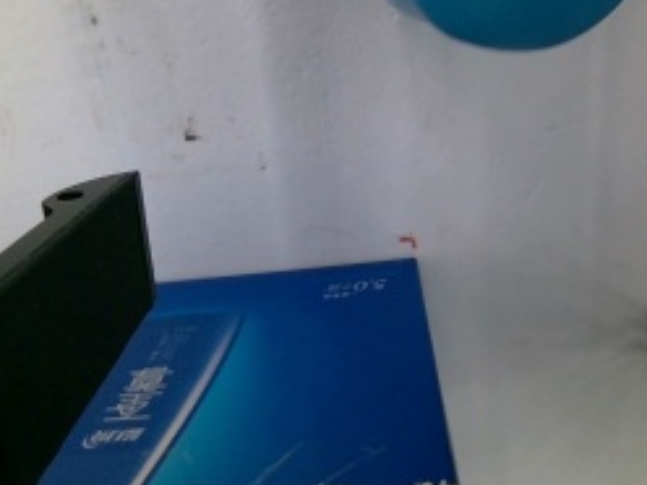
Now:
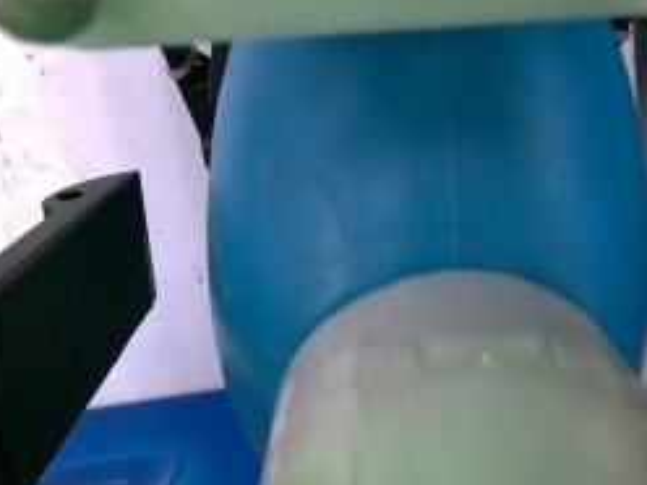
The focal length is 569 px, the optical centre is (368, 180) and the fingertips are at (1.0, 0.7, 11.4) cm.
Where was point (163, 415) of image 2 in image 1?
[227, 287]
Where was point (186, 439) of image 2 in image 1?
[252, 301]
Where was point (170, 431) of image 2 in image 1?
[235, 296]
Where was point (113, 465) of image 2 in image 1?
[181, 318]
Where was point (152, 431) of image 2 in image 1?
[216, 297]
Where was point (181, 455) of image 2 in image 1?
[244, 311]
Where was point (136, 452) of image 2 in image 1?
[202, 310]
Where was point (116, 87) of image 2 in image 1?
out of view
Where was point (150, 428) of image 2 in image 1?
[213, 295]
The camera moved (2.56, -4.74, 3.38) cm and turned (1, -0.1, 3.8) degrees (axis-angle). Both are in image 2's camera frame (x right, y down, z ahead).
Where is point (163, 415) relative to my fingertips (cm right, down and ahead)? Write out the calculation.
In image 1: (227, 287)
Lens distortion: small
Without the rotation = (227, 287) rotated by (-1, 0.1, -3.8) degrees = (235, 306)
Shift in y = 306 - 415 = -109 px
Pixels from centre = 306 - 180 = 126 px
Depth = (focal length * move down - pixels from centre * move ahead) / shift = (569 * (-4.74) - 126 * 3.38) / (-109) = (-2697.06 - 425.88) / (-109) = -3122.94 / (-109) = 28.7 cm
Right of the camera: about -10.4 cm
Down from the camera: about 12.0 cm
Offset = (right, down, depth) - fingertips = (-10.4, 12.0, 28.7) - (1.0, 0.7, 11.4) = (-11.4, 11.3, 17.3) cm
Between the fingers? no
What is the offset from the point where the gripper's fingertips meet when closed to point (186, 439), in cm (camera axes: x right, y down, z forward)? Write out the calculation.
In image 1: (252, 301)
Lens distortion: small
Without the rotation = (252, 301) rotated by (-1, 0.1, -3.8) degrees = (261, 319)
Shift in y = 319 - 439 = -120 px
Pixels from centre = 319 - 180 = 139 px
Depth = (focal length * move down - pixels from centre * move ahead) / shift = (569 * (-4.74) - 139 * 3.38) / (-120) = (-2697.06 - 469.82) / (-120) = -3166.88 / (-120) = 26.4 cm
Right of the camera: about -8.5 cm
Down from the camera: about 12.2 cm
Offset = (right, down, depth) - fingertips = (-8.5, 12.2, 26.4) - (1.0, 0.7, 11.4) = (-9.5, 11.5, 15.0) cm
Between the fingers? no
